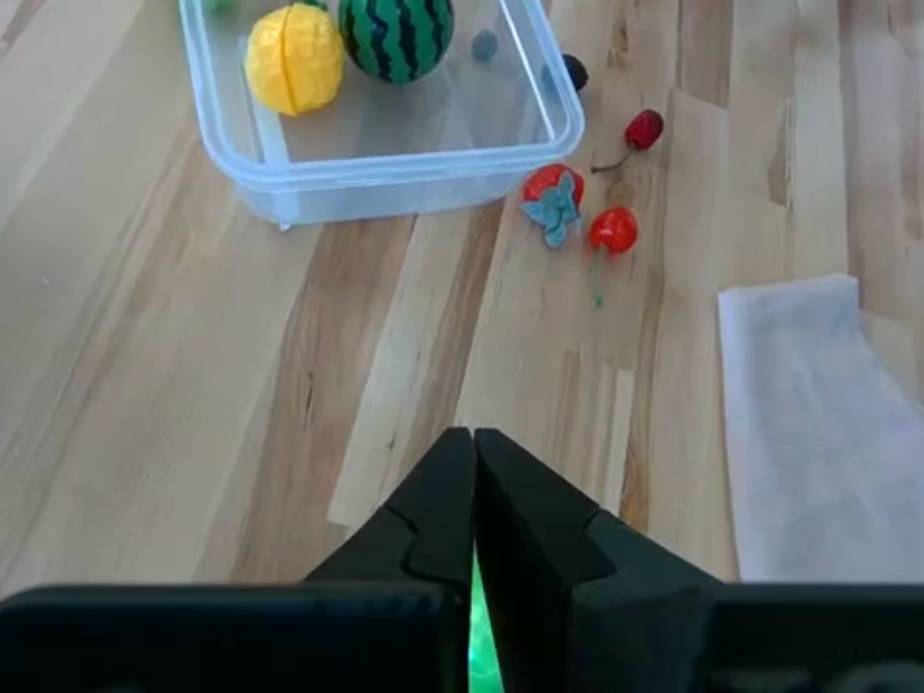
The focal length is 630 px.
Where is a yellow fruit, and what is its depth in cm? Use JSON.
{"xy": [295, 51], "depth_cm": 30.5}
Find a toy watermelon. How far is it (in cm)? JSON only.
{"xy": [393, 29], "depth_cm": 29.7}
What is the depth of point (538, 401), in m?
0.30
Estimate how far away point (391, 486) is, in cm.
27.2
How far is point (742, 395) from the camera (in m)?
0.33
